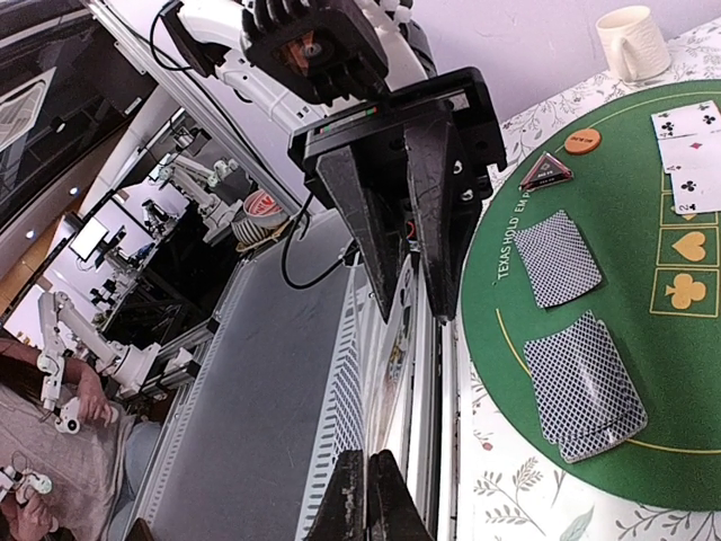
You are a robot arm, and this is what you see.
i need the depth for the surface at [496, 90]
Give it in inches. The surface at [496, 90] sits about 23 in away.
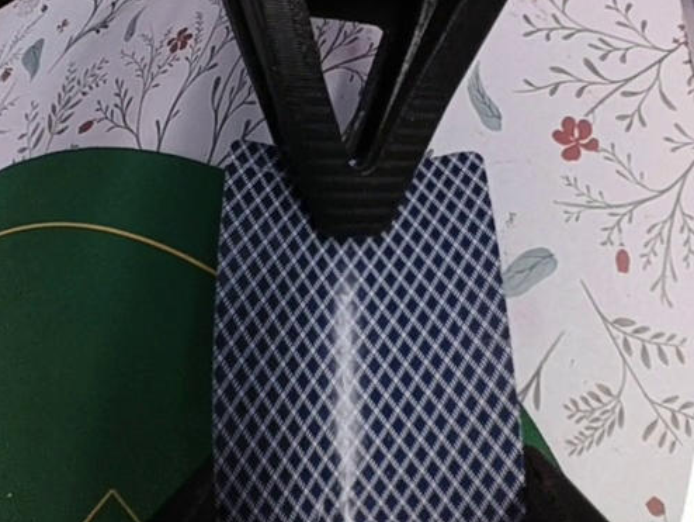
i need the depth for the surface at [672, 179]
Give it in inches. The surface at [672, 179] sits about 6 in away.
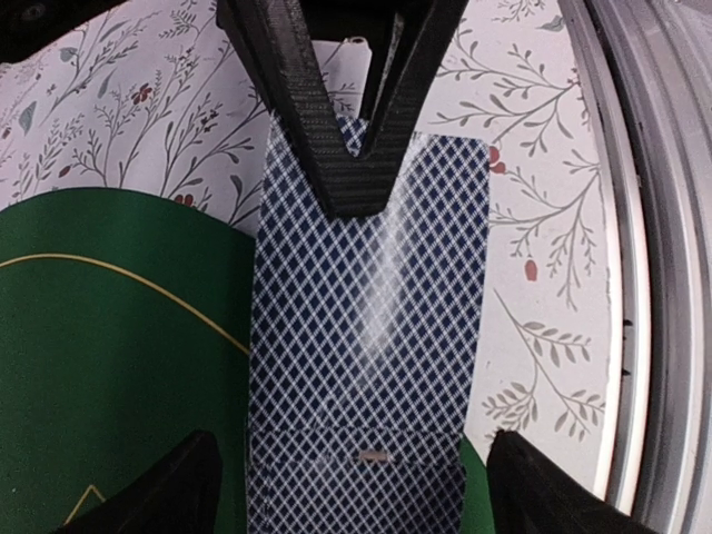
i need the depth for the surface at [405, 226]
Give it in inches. The surface at [405, 226] sits about 4 in away.
